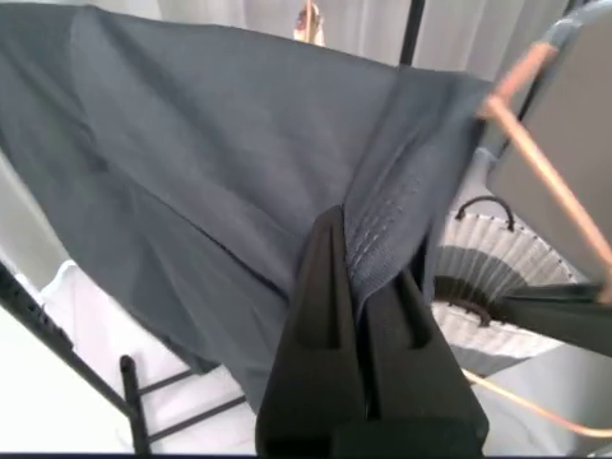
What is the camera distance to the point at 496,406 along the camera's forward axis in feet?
3.88

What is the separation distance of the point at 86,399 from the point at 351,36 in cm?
134.2

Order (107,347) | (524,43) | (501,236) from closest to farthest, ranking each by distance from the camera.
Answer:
(501,236), (107,347), (524,43)

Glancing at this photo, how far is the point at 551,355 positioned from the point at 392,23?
3.796 ft

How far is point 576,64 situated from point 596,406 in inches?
43.83

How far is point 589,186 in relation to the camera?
1429mm

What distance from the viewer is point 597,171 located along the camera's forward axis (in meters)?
1.39

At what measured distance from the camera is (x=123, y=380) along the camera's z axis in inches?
47.47

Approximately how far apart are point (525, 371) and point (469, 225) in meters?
0.53

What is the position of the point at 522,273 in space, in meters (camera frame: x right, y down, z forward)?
(0.585, 0.120, 1.104)

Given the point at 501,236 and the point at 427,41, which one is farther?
the point at 427,41

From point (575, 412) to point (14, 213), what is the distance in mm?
1779

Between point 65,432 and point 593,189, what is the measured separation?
183.4cm

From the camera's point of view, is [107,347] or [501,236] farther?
[107,347]

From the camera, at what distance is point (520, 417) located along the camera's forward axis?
1.16 m

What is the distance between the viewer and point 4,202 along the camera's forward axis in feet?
4.03

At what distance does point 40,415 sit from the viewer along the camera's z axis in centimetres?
117.0

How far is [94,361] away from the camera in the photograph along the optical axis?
1277 mm

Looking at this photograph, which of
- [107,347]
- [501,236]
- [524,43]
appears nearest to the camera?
[501,236]

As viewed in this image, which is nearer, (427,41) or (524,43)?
(427,41)

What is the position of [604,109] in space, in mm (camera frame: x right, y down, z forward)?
(984, -397, 1335)

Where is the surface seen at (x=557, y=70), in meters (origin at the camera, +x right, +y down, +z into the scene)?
(0.910, -0.573, 1.469)

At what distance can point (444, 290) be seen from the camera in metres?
1.26
